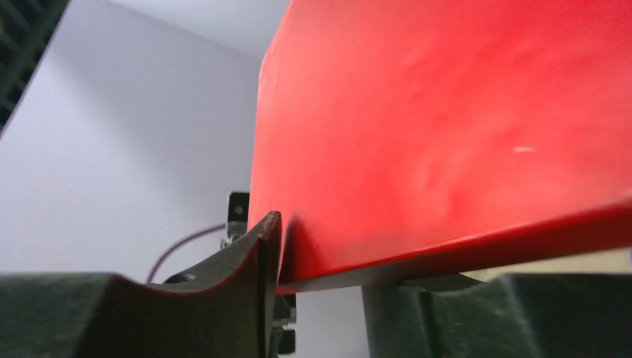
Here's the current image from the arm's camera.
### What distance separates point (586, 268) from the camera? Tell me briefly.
From where the picture was taken, point (586, 268) is about 13.5 in away.

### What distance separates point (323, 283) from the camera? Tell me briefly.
From where the picture was taken, point (323, 283) is about 4.9 in away.

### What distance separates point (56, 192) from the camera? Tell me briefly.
From where the picture was taken, point (56, 192) is about 25.4 in away.

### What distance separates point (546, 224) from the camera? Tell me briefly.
From where the picture was taken, point (546, 224) is about 2.1 in away.

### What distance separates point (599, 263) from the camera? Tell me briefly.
From where the picture was taken, point (599, 263) is about 13.1 in away.

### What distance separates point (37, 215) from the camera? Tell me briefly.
From where the picture was taken, point (37, 215) is about 24.7 in away.

